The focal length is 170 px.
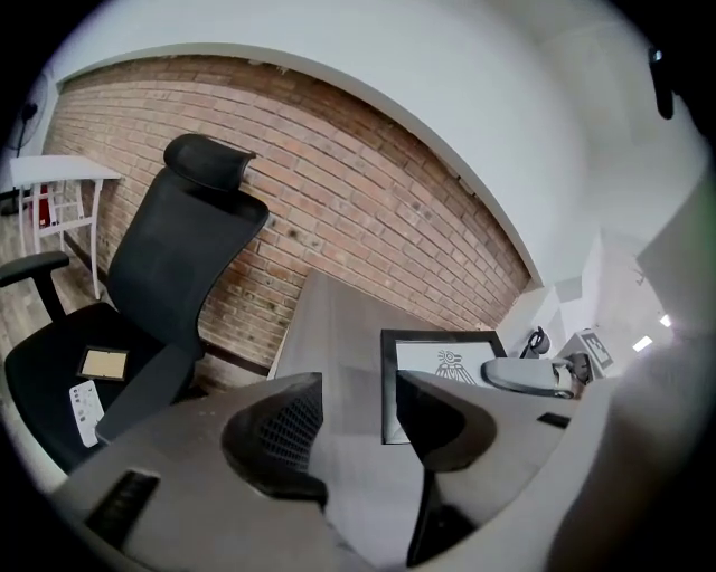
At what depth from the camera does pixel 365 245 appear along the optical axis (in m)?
0.710

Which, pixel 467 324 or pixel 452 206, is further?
pixel 467 324

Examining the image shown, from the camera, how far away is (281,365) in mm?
231

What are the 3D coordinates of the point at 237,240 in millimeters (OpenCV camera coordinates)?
(-383, -147, 455)

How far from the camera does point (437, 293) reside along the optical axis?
2.866 feet

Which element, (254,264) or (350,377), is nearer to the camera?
(350,377)

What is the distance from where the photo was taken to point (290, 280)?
0.714 metres

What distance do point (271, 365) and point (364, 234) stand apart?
90.7 centimetres

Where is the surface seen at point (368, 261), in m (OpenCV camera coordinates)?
(0.041, -0.112, 0.741)

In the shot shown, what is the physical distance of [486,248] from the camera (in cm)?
81.9

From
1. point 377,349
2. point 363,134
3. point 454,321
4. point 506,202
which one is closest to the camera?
point 377,349

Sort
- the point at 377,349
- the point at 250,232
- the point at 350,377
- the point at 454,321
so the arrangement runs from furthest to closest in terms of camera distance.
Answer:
the point at 454,321, the point at 250,232, the point at 377,349, the point at 350,377

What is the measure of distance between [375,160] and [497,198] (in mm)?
560

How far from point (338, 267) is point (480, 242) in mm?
778

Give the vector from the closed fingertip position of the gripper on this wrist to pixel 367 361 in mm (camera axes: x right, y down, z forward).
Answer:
(10, 110, 242)

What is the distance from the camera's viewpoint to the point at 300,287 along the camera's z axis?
2.407 ft

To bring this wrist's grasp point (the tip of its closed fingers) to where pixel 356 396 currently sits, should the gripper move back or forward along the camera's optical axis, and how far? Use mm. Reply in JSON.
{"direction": "forward", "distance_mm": 144}

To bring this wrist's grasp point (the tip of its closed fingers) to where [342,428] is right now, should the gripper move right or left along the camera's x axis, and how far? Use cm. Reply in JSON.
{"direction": "left", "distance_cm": 3.1}

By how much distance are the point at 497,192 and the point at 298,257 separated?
0.921 meters

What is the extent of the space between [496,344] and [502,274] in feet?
3.589

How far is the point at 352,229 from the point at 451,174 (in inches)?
20.96

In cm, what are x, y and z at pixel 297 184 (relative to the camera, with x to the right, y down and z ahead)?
(-24.0, -39.5, 57.1)

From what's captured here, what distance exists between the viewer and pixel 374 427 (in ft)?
0.695

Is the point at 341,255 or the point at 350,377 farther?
the point at 341,255

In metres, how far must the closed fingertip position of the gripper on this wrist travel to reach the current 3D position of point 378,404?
0.212

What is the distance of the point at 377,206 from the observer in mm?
653

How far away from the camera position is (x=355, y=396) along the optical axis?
0.253 metres
